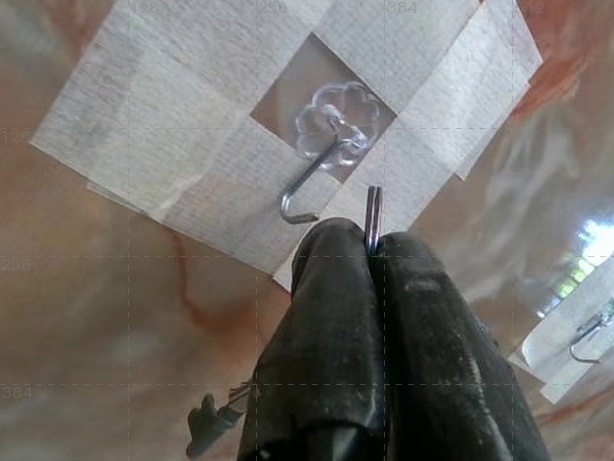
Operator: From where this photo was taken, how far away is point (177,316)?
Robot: Roughly 131 millimetres
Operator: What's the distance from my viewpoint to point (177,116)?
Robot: Roughly 104 millimetres
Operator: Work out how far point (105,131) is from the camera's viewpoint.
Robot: Roughly 100 millimetres
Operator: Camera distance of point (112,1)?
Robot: Roughly 88 millimetres
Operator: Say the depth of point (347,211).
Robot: Roughly 136 millimetres
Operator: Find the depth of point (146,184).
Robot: Roughly 110 millimetres
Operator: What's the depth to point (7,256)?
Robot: Roughly 106 millimetres
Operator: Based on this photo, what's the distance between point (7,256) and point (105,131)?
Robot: Roughly 35 millimetres
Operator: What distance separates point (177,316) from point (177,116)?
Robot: Roughly 56 millimetres
